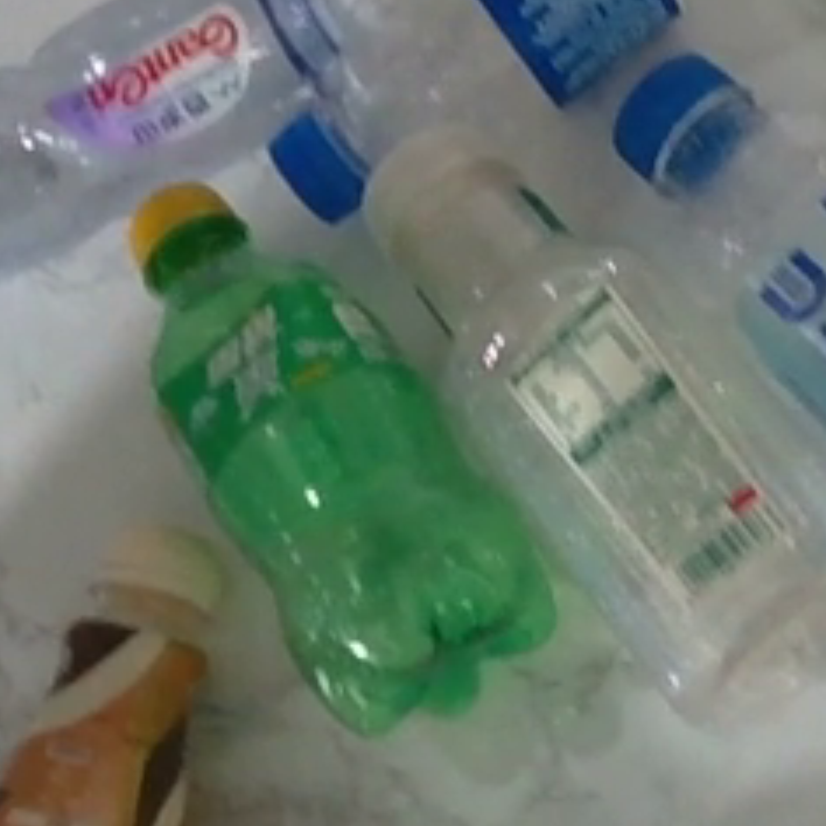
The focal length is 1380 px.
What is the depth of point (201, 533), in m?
0.387
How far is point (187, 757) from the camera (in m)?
0.366
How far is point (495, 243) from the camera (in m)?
0.334
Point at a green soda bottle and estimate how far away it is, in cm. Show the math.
Pixel: (404, 572)
Edges: (218, 514), (416, 375)
Apparent span = √((416 − 218)² + (514 − 375)²) = 242 px
Actual span ≈ 5.7 cm
Distance from the camera = focal length × actual span ÷ apparent span = 1380 × 5.7 ÷ 242 = 32.5 cm
